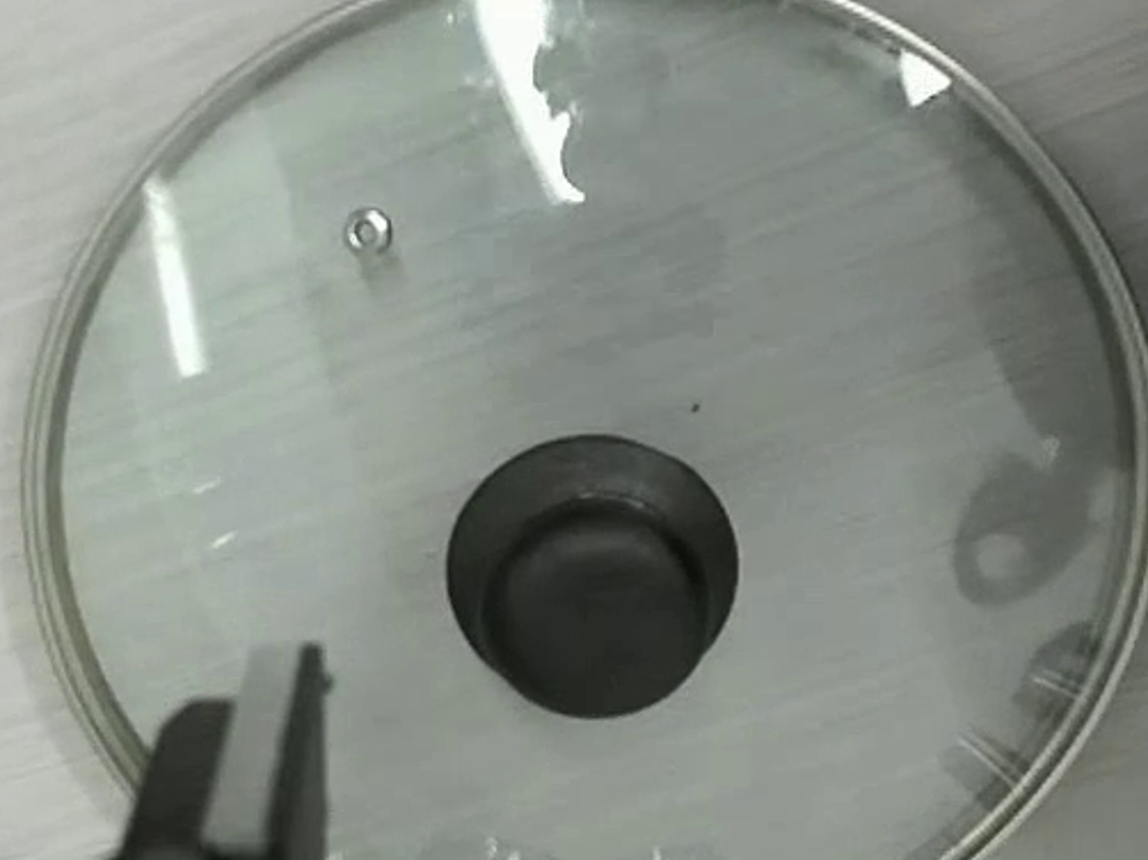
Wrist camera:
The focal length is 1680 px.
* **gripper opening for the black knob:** 5 cm
